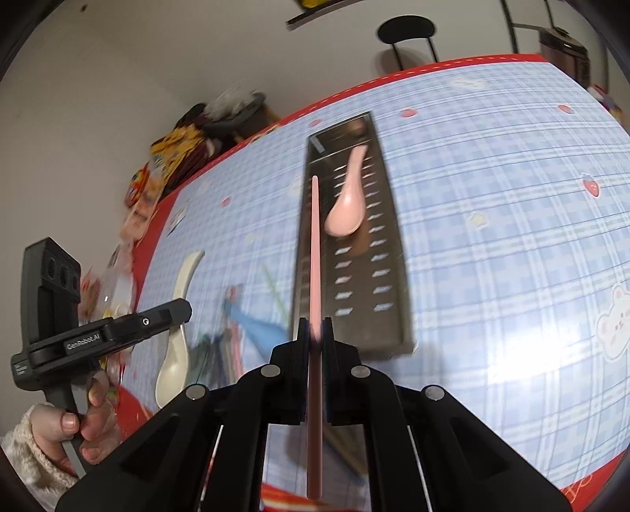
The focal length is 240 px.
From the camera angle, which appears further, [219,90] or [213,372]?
[219,90]

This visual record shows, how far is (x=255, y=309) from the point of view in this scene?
273mm

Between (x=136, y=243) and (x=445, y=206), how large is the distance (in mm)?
952

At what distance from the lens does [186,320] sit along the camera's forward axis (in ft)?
0.58

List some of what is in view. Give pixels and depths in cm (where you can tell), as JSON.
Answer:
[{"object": "pink spoon", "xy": [347, 208], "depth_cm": 23.7}, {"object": "beige spoon", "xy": [177, 354], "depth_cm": 16.5}, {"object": "tray", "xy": [377, 252], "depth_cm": 22.2}, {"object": "pink chopstick", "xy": [315, 244]}, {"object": "black stool", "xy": [409, 29]}, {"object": "blue spoon", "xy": [252, 327], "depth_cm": 25.0}]

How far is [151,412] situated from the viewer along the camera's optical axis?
30.2 centimetres

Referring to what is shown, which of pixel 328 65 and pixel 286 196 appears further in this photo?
pixel 328 65

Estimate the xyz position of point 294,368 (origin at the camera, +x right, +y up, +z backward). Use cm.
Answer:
(-0.7, -3.9, -8.2)

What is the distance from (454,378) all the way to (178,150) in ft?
3.66

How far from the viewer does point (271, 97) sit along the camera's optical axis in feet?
3.38

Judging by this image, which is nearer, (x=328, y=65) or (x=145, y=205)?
(x=145, y=205)

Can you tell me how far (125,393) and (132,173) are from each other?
2.908ft

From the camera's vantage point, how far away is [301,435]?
0.18 metres

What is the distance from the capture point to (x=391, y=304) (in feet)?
0.64

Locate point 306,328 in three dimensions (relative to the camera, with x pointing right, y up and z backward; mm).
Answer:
(-3, -32, -114)

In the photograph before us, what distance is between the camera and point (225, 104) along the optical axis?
86.4 centimetres

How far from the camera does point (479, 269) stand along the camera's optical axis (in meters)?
0.16

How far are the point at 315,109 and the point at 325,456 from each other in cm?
55.4
